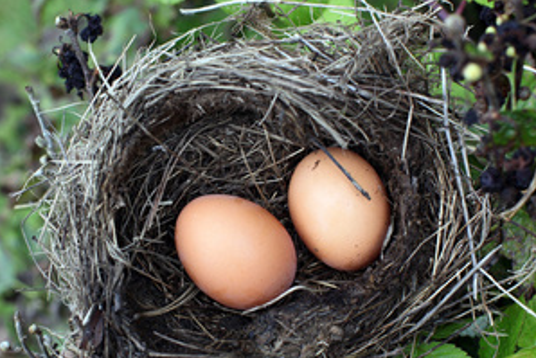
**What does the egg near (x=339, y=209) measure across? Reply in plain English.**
The true width of the egg near (x=339, y=209) is 0.046 metres.

